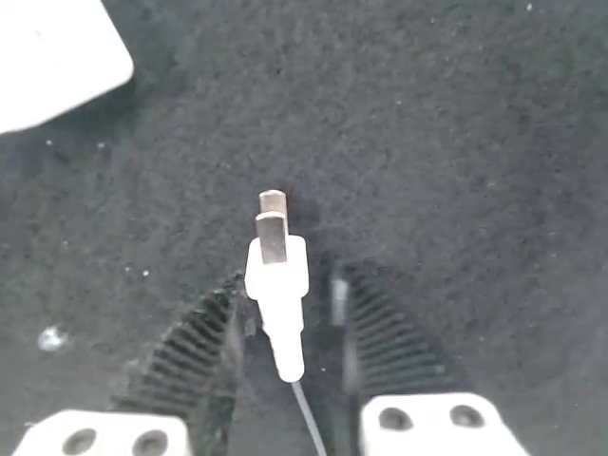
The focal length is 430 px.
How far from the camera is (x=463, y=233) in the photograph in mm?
120

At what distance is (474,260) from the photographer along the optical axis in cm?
12.4

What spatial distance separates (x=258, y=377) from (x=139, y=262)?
5.0 centimetres

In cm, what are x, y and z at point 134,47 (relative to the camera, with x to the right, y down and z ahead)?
(-3.6, -3.8, 9.5)

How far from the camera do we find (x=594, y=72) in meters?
0.11

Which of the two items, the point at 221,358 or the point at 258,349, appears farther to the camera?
the point at 258,349

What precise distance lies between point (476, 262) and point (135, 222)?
0.09 m

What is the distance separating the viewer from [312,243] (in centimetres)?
11.7

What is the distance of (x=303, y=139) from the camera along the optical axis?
0.11 meters

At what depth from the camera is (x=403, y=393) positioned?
8.2 cm

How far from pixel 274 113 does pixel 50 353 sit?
9.0cm

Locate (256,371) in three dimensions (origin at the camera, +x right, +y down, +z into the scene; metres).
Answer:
(-0.012, 0.045, 0.130)

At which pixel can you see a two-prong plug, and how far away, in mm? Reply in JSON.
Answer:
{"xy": [276, 271], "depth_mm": 102}

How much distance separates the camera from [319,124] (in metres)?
0.11

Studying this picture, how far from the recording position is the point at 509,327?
0.439 feet

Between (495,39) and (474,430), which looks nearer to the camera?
(474,430)

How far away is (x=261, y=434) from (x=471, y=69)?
0.12 m
